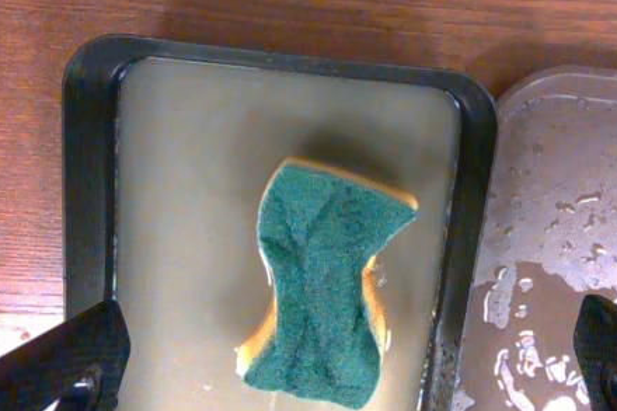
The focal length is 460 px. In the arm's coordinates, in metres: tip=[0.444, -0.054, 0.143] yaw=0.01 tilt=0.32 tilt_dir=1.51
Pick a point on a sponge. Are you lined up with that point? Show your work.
Sponge: pixel (333, 216)
Where the gripper would land: (347, 199)
Gap right in the image: about -0.006 m
Gap up in the image: about -0.009 m
Image right, in the arm's axes = (cos(yaw), sin(yaw)) = (cos(0.01), sin(0.01)) = (1.000, 0.010)
Image up, in the arm's axes = (-sin(yaw), cos(yaw)) = (-0.010, 1.000)
Move = gap right * image right + gap up * image up = -0.006 * (1.000, 0.010) + (-0.009) * (-0.010, 1.000) = (-0.006, -0.009) m
Target = tip + move = (0.444, -0.054) + (-0.006, -0.009) = (0.438, -0.063) m
Distance to move = sqrt((-0.006)^2 + (-0.009)^2) = 0.011 m
Lined up (within 0.02 m)? 0.011 < 0.02, so yes
